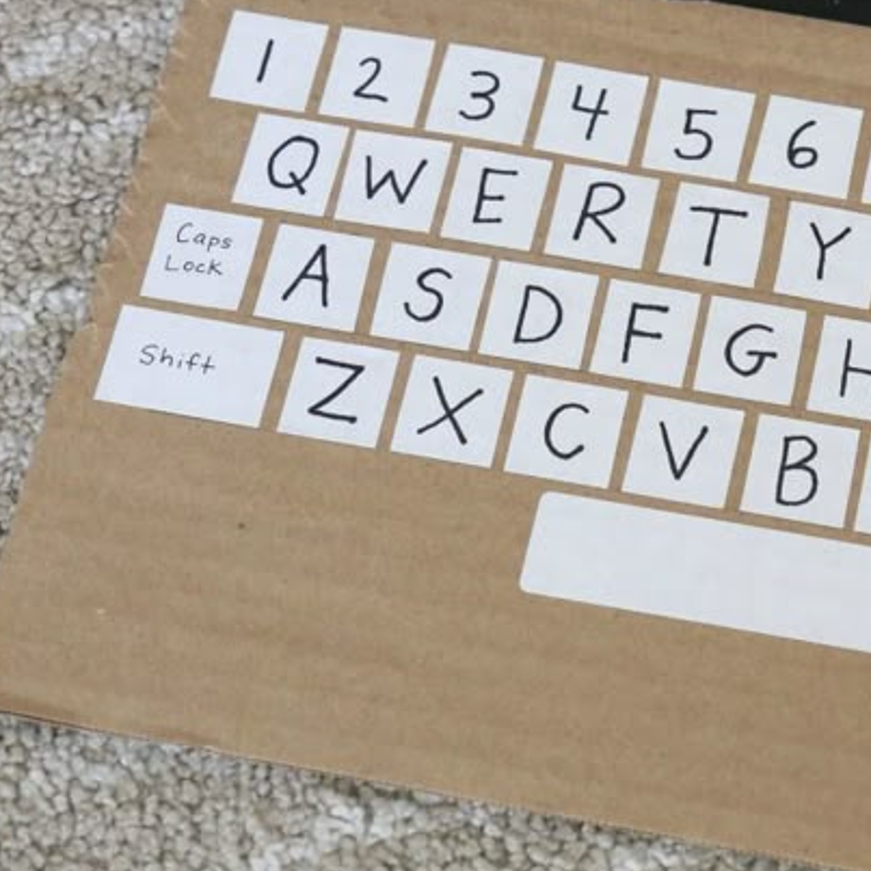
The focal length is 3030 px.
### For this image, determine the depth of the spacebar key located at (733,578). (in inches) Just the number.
29.2

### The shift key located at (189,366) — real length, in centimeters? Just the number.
4.2

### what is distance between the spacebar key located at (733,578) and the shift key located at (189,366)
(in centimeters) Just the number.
14.8

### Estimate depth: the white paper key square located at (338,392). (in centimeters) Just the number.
76.0

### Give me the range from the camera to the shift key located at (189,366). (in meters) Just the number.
0.763

